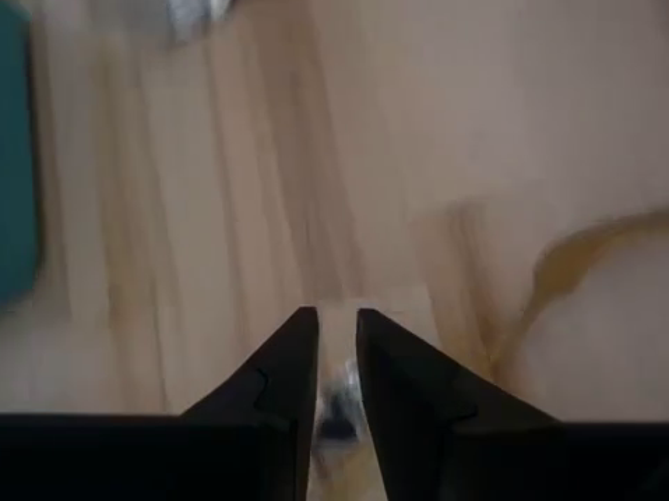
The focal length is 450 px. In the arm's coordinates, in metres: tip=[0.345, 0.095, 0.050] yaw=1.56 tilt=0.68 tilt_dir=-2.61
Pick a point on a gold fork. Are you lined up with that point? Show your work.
Gold fork: at (592, 257)
Where the gripper would land if it went straight down: (394, 339)
Offset right in the picture ≈ 0.065 m
Offset up in the picture ≈ 0.025 m
Picture right, in the arm's axes = (cos(yaw), sin(yaw)) = (cos(1.56), sin(1.56)) = (0.011, 1.000)
Picture up, in the arm's axes = (-sin(yaw), cos(yaw)) = (-1.000, 0.011)
Move = offset right × picture right + offset up × picture up = 0.065 × (0.011, 1.000) + 0.025 × (-1.000, 0.011) = (-0.024, 0.065) m
New position = tip + move = (0.345, 0.095) + (-0.024, 0.065) = (0.321, 0.160) m
Distance to move = √((-0.024)² + 0.065²) = 0.069 m
Lined up (within 0.02 m)? 0.069 ≥ 0.02, so no
